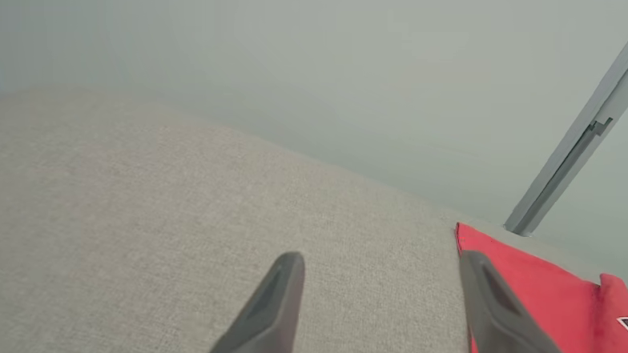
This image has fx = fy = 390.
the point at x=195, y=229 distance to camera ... 27.0 centimeters
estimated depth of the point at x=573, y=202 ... 69.6 centimeters
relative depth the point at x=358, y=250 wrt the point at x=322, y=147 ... -40.9 centimeters
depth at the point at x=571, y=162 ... 66.5 centimeters
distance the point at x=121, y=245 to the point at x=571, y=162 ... 71.5 centimeters
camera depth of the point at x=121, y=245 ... 24.2 centimeters
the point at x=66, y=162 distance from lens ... 30.2 centimeters
